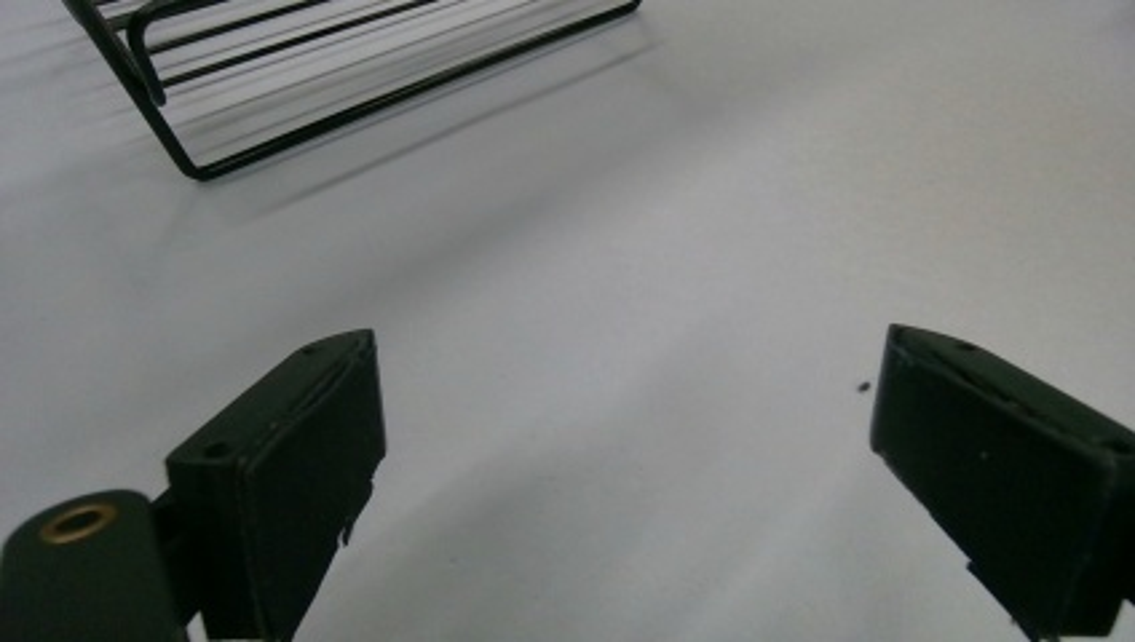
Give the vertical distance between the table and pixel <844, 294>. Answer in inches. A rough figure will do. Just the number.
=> 0
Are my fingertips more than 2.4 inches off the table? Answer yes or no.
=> No.
